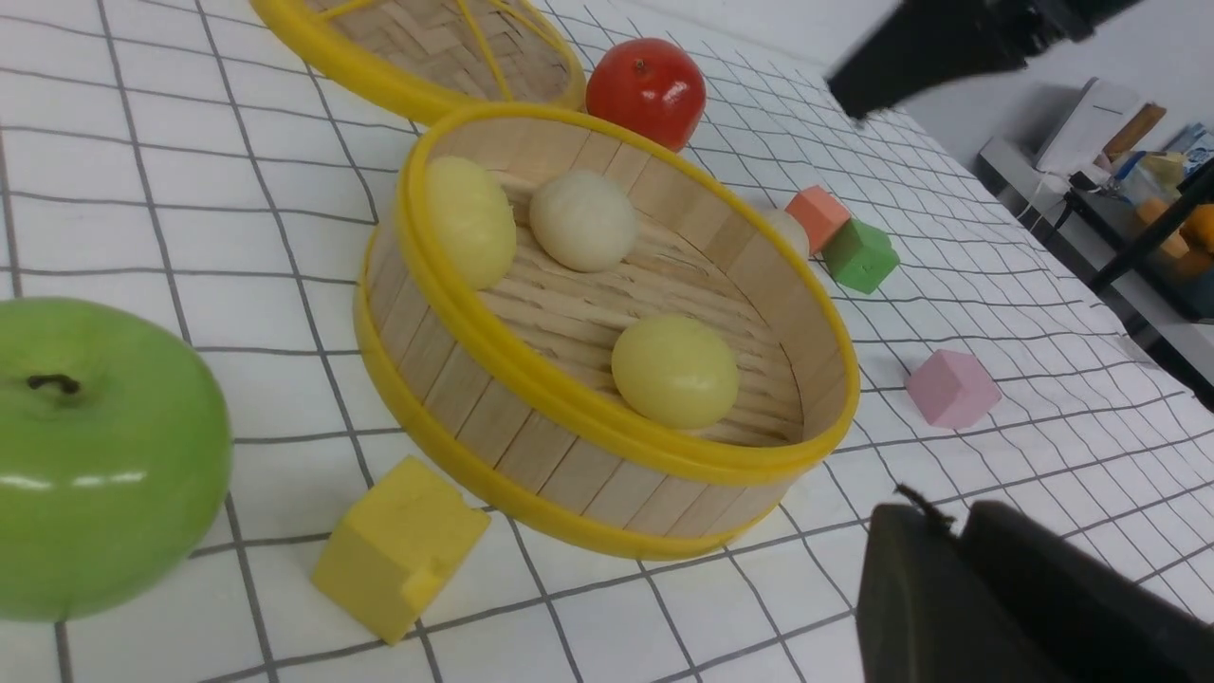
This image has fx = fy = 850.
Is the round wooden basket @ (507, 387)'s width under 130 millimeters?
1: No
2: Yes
1
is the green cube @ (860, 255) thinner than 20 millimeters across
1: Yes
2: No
2
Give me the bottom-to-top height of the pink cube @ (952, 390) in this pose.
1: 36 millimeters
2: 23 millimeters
1
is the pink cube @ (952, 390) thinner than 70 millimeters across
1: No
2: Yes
2
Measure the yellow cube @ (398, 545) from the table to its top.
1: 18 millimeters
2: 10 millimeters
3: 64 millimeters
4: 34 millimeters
4
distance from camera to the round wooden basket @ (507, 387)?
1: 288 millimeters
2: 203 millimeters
1
